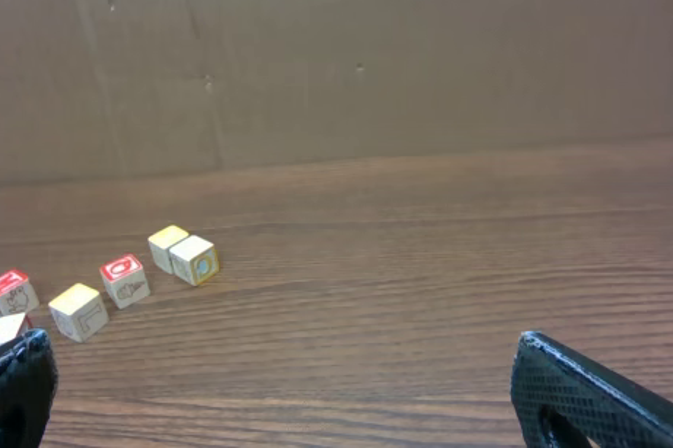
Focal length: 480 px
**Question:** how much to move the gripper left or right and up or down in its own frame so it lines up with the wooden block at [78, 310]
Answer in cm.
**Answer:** 15.9 centimetres to the left, 17.1 centimetres down.

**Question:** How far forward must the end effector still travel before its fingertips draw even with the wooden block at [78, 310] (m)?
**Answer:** 0.220 metres.

